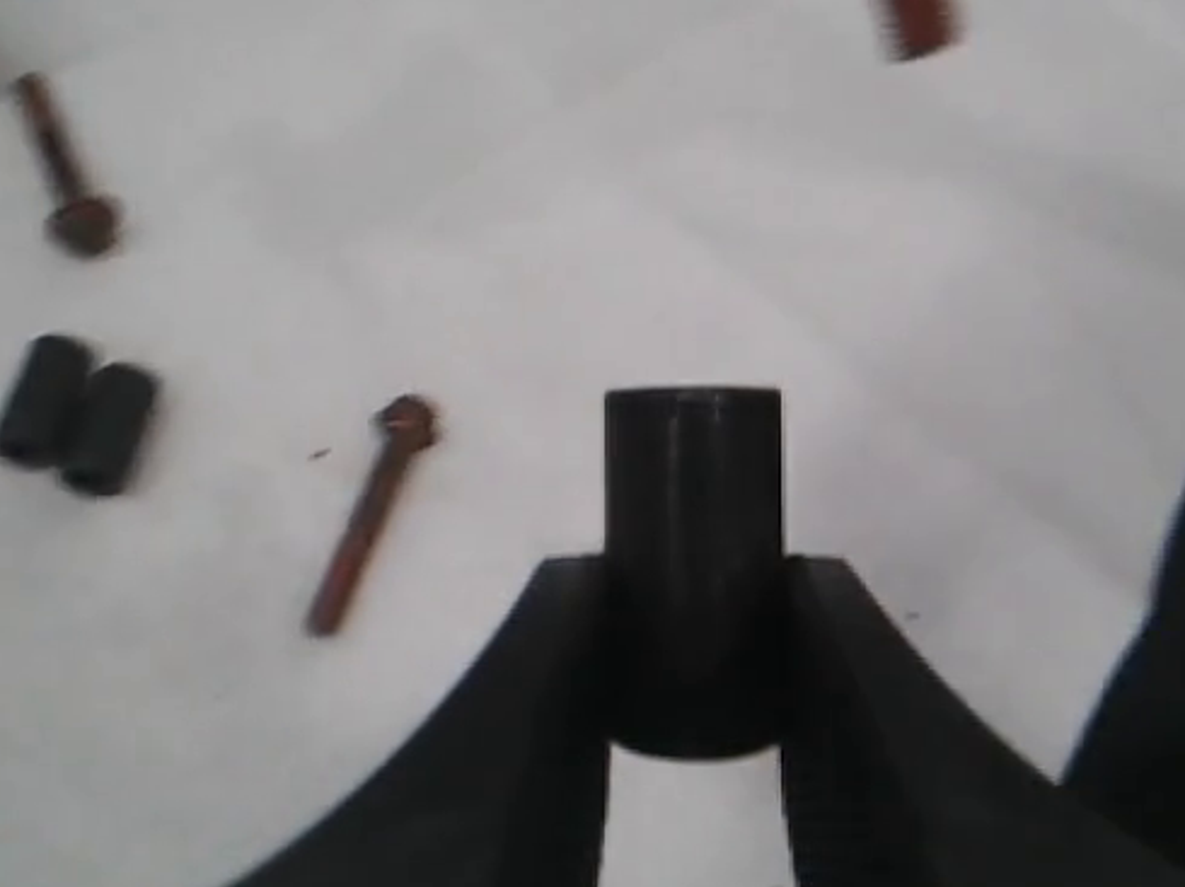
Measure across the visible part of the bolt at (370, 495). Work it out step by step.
Actual size ≈ 7.2 cm
Endpoints: (307, 617), (422, 399)
Size in the image = sqrt((422 - 307)^2 + (617 - 399)^2) = 246 px
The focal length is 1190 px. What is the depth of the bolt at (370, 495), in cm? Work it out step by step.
Distance from the camera = focal length * actual size / size in the image = 1190 * 7.2 / 246 = 34.8 cm
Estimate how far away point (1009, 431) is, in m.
0.449
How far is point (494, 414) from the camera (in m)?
0.381
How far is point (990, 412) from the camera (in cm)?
45.1
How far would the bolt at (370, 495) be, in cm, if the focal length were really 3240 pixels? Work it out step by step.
Distance from the camera = focal length * actual size / size in the image = 3240 * 7.2 / 246 = 94.8 cm
